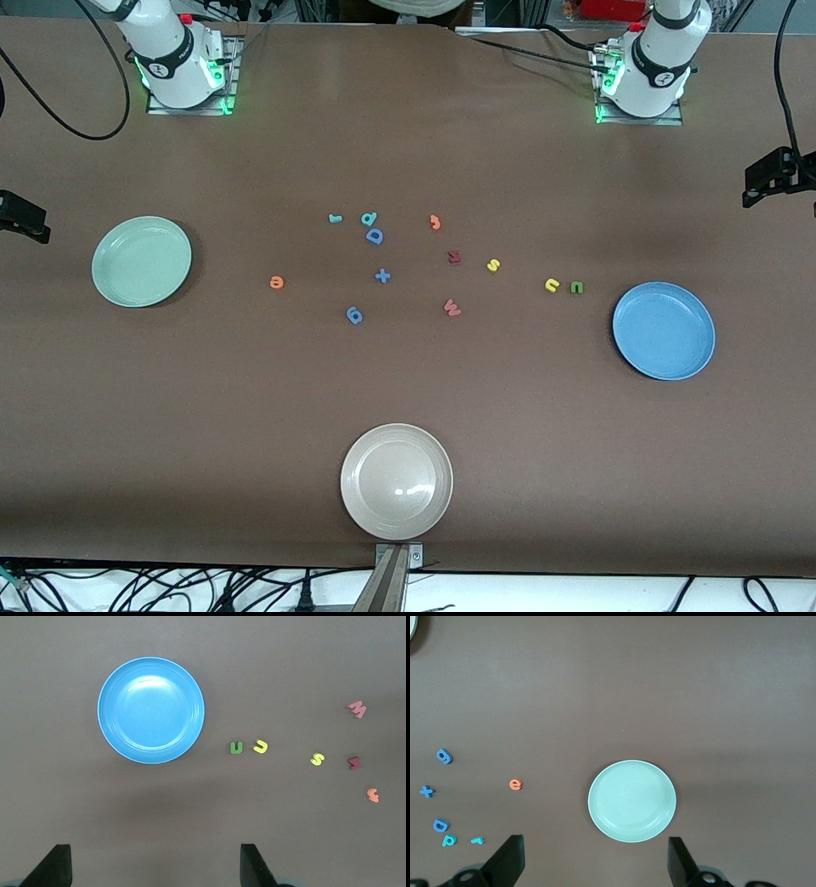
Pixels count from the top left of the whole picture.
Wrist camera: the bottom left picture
In end-effector terms, how much left/right and up/down until the tool tip points at the blue plate at (x=151, y=711)? A rough figure will do.
It needs 4 cm to the left and 9 cm up.
Is the gripper going to be short of the blue plate at (x=151, y=711) even after moving 21 cm in the direction it points? Reply YES or NO.
YES.
